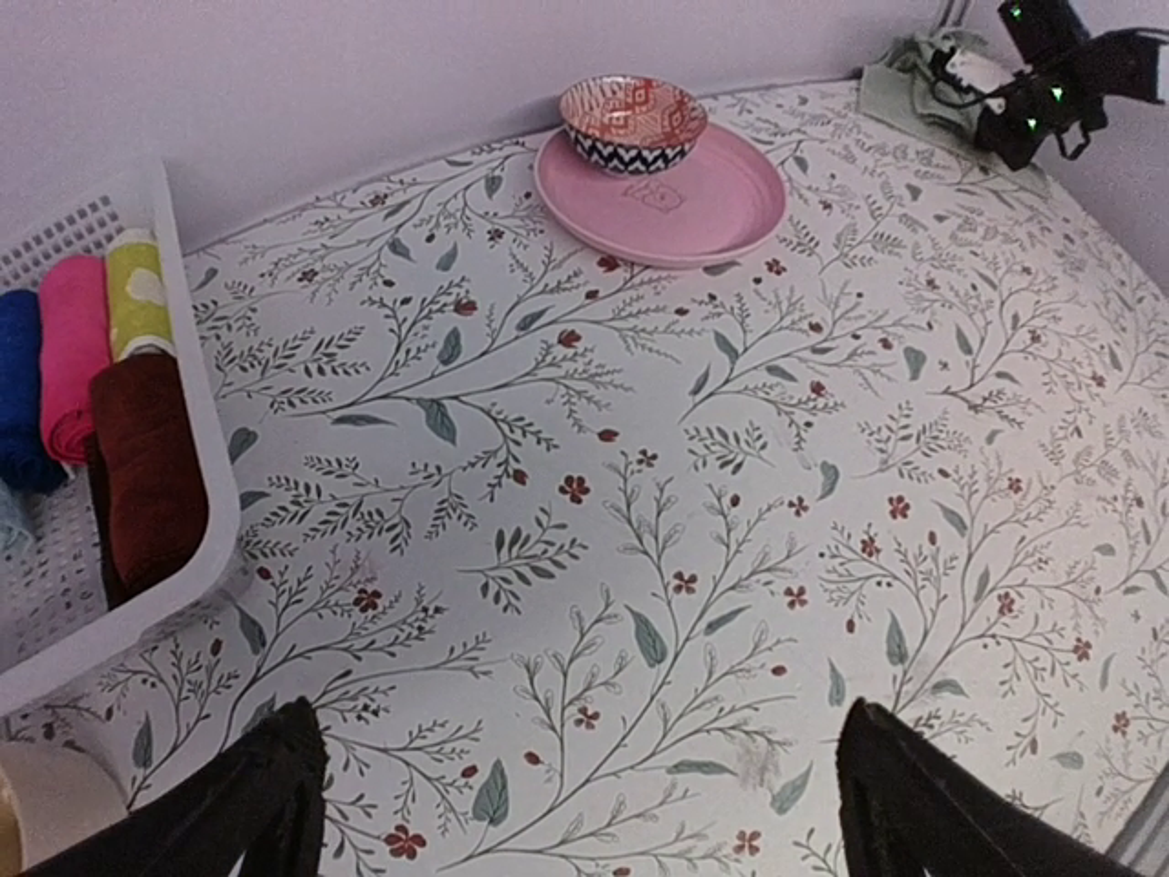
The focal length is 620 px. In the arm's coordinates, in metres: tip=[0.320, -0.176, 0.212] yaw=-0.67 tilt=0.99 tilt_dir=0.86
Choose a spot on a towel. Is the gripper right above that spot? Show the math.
Towel: at (75, 320)
Where the gripper would land: (558, 762)
Offset right in the picture ≈ -0.314 m
Offset up in the picture ≈ 0.214 m
Picture right, in the arm's axes = (cos(yaw), sin(yaw)) = (cos(-0.67), sin(-0.67)) = (0.784, -0.621)
Picture up, in the arm's axes = (-sin(yaw), cos(yaw)) = (0.621, 0.784)
Move = offset right × picture right + offset up × picture up = -0.314 × (0.784, -0.621) + 0.214 × (0.621, 0.784) = (-0.113, 0.363) m
Goal = tip + move = (0.320, -0.176) + (-0.113, 0.363) = (0.207, 0.187) m
Length of the move = √((-0.113)² + 0.363²) = 0.380 m
Lined up (within 0.02 m)? 0.380 ≥ 0.02, so no
